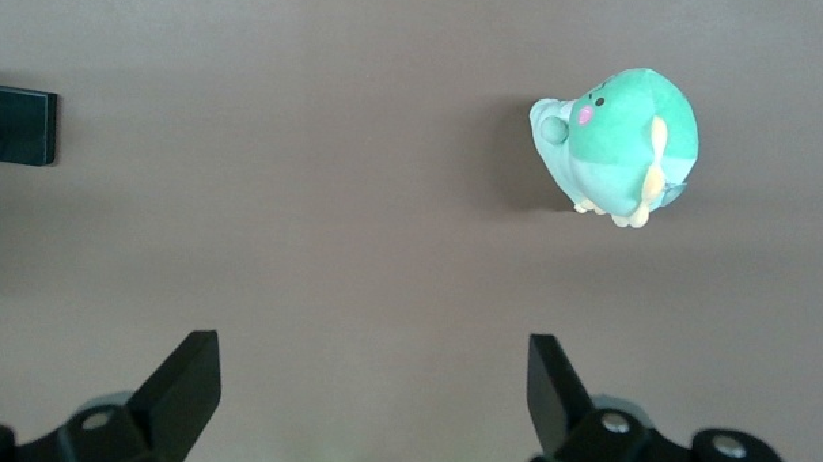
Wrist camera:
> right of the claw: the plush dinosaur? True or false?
True.
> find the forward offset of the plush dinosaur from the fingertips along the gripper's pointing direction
10.3in.
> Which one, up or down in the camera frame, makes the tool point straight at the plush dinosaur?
Up.
